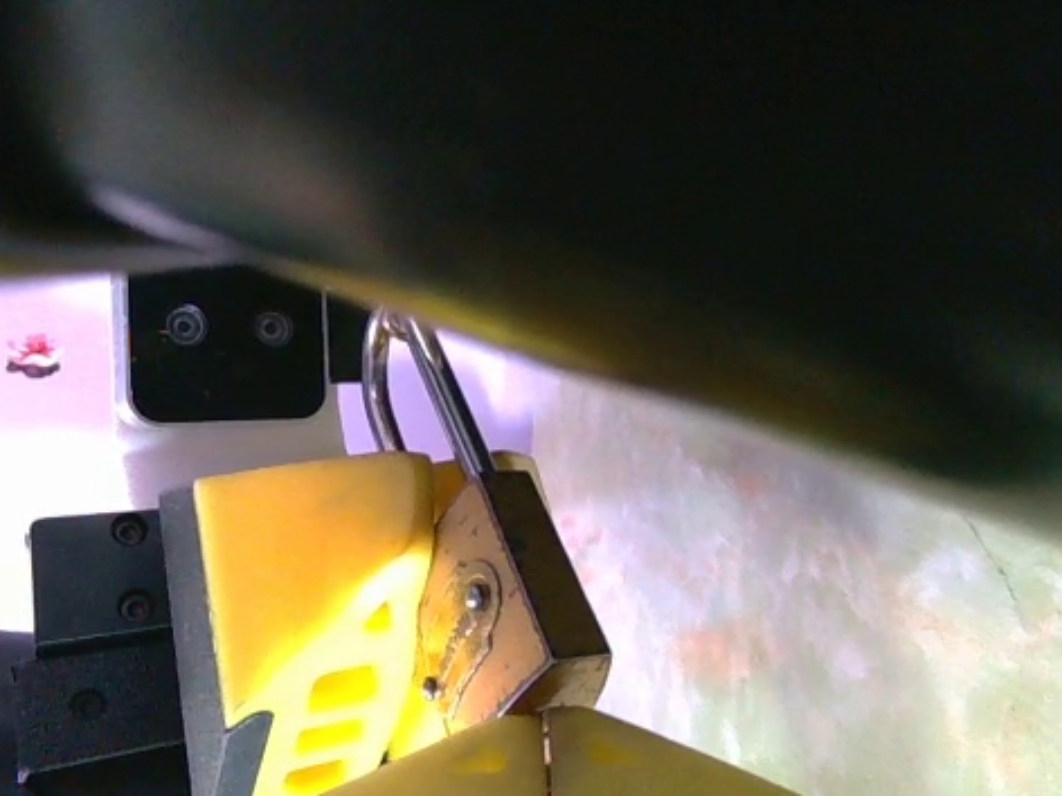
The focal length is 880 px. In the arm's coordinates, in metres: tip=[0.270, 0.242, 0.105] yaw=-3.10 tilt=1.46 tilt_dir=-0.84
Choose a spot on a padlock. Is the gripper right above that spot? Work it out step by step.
Padlock: pixel (520, 594)
Spot straight below the gripper: right of the picture
Offset right in the picture ≈ 0.006 m, ignoring height (the point only appears left of the landing spot because of the viewpoint)
Offset up in the picture ≈ 0.015 m
Picture right, in the arm's axes = (cos(yaw), sin(yaw)) = (cos(-3.10), sin(-3.10)) = (-0.999, -0.042)
Picture up, in the arm's axes = (-sin(yaw), cos(yaw)) = (0.042, -0.999)
Move = offset right * picture right + offset up * picture up = 0.006 * (-0.999, -0.042) + 0.015 * (0.042, -0.999) = (-0.005, -0.015) m
Goal = tip + move = (0.270, 0.242) + (-0.005, -0.015) = (0.265, 0.227) m
Distance to move = sqrt((-0.005)^2 + (-0.015)^2) = 0.016 m
Lined up (within 0.02 m)? 0.016 < 0.02, so yes
